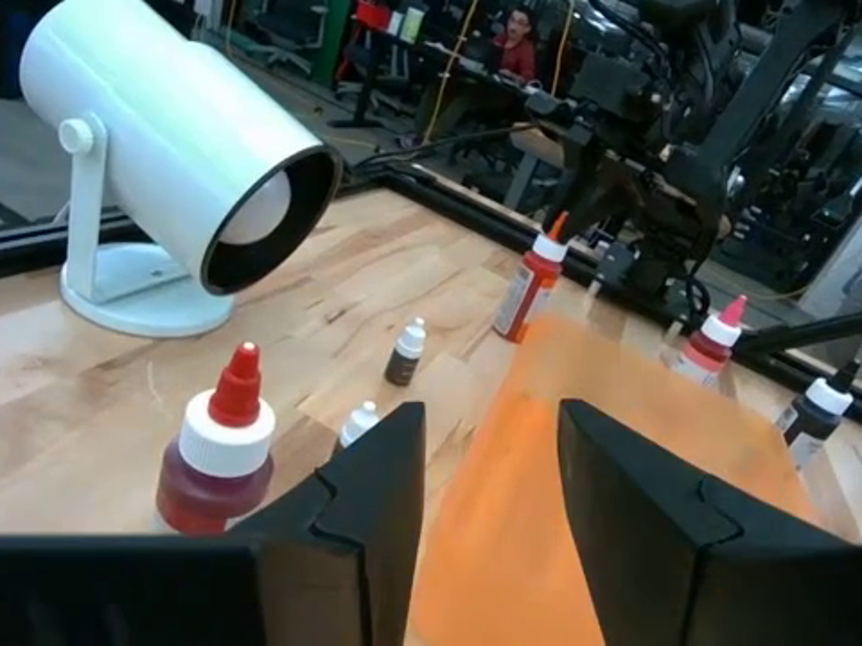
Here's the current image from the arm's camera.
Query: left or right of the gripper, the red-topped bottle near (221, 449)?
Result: left
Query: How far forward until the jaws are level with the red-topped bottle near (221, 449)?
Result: ~5 cm
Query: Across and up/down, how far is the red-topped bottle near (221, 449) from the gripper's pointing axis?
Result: 8 cm to the left, 4 cm down
